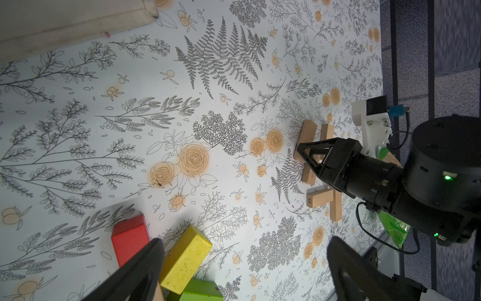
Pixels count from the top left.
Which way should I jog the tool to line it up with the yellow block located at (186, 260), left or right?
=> left
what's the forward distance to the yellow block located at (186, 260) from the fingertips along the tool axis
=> 5.8 cm
